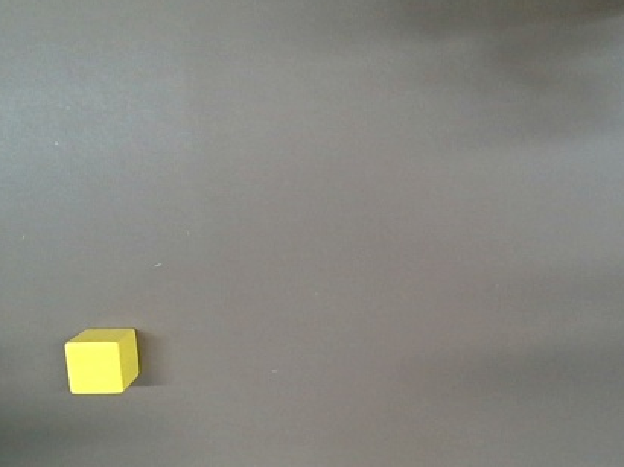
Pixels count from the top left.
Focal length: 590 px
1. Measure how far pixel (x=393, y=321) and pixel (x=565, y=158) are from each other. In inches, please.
8.6 inches
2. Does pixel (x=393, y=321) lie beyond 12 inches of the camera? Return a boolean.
true
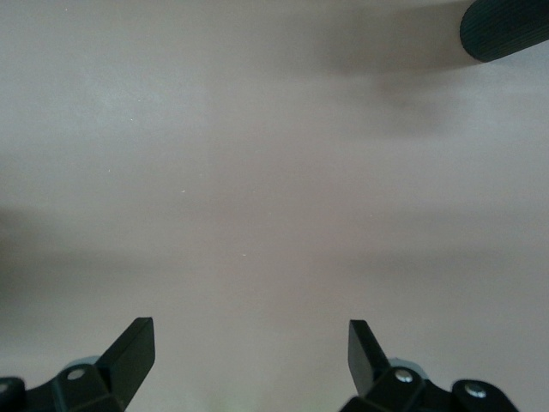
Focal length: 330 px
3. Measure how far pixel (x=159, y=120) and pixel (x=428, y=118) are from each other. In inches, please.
17.3 inches
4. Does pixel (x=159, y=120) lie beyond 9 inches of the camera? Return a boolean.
true
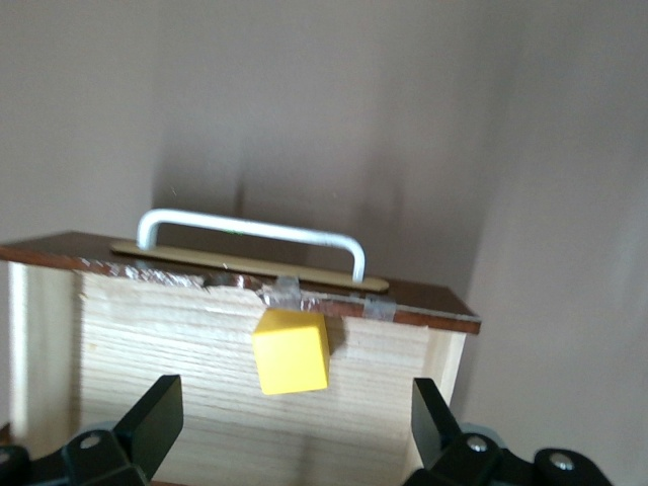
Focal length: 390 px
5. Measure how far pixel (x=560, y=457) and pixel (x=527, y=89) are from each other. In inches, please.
14.9 inches
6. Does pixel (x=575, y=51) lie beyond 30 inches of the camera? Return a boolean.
false
